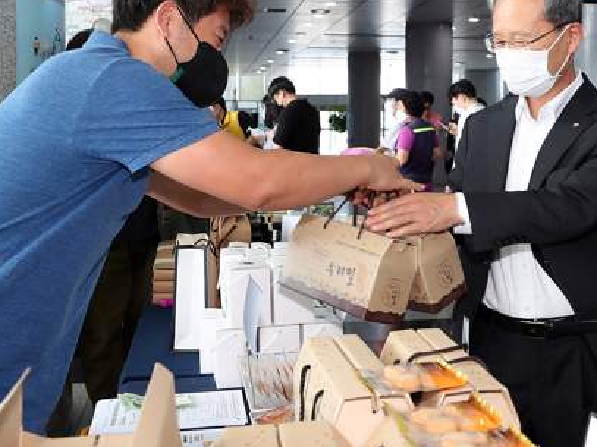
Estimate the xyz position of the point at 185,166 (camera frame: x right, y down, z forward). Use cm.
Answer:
(-20, -10, 123)

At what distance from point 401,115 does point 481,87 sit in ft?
72.3

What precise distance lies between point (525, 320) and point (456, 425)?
3.24ft

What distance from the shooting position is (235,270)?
2222mm

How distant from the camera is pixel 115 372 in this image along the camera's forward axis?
349 centimetres

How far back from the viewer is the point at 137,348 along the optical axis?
2.42 meters

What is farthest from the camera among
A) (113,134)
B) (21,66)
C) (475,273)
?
(21,66)

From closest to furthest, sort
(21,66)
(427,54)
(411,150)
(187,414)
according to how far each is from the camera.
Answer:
(187,414) < (21,66) < (411,150) < (427,54)

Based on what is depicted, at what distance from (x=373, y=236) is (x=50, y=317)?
2.45ft

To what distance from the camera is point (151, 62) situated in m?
1.49

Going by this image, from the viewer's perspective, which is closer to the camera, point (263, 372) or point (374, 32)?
point (263, 372)

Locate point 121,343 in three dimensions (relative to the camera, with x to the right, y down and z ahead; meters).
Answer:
(-0.87, 0.59, 3.51)

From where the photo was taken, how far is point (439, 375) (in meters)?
1.16

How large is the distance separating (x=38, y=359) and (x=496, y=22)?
4.57 feet

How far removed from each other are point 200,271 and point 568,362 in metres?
1.27

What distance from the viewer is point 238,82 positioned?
101ft

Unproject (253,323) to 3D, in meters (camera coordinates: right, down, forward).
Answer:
(-0.14, 0.31, 2.24)

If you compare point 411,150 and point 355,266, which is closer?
point 355,266

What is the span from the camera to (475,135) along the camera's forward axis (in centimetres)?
206

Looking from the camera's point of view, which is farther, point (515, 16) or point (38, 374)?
point (515, 16)

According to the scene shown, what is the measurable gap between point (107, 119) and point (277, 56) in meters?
21.7

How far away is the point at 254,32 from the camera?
16909 mm

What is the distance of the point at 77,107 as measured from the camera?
47.6 inches
